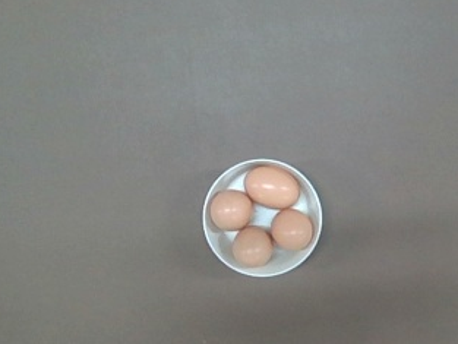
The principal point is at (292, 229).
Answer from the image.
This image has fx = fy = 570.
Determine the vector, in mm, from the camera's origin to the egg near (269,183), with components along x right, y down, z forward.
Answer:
(-22, -45, 565)
